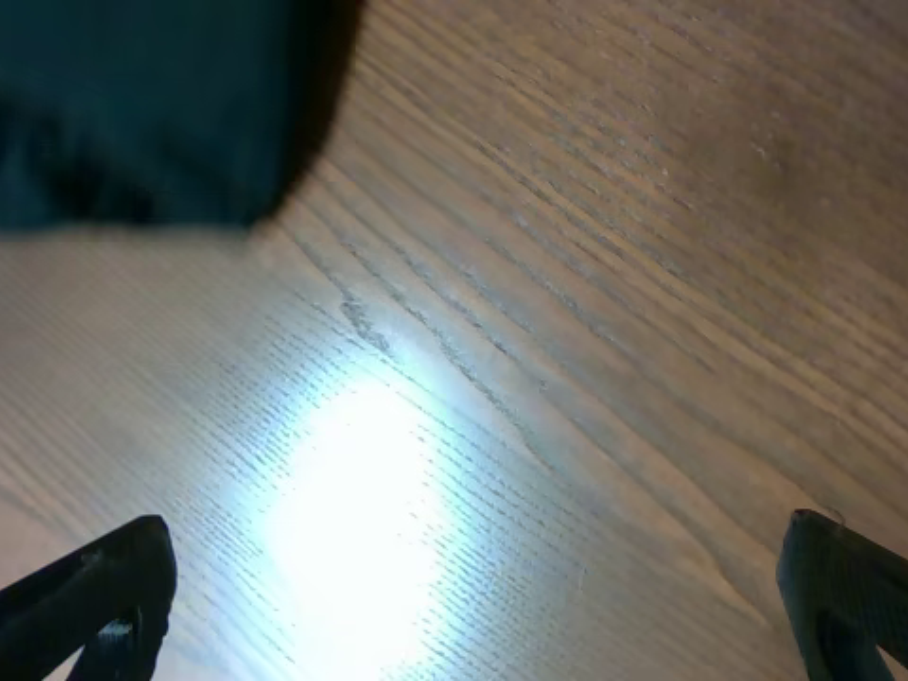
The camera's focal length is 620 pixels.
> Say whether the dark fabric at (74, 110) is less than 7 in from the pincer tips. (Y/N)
N
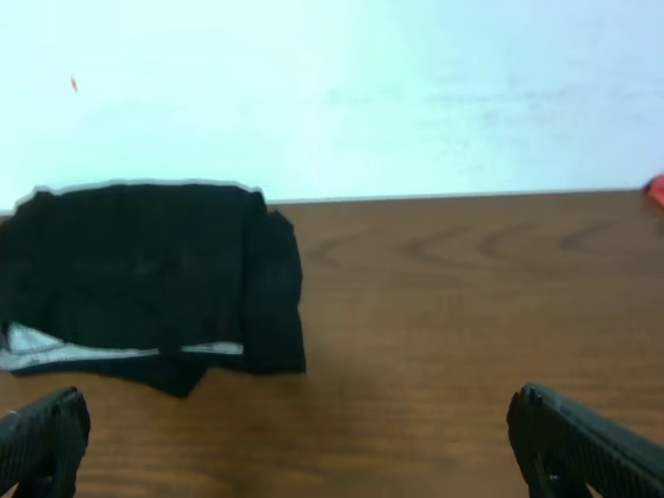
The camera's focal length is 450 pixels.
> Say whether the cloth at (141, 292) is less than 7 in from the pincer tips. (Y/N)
N
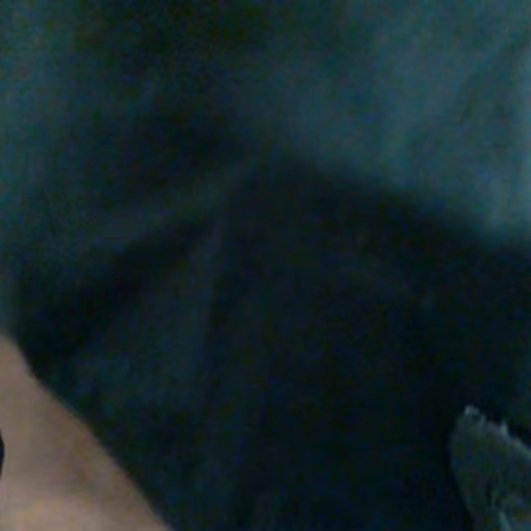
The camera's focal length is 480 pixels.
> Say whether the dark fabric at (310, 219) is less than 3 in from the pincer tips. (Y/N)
Y
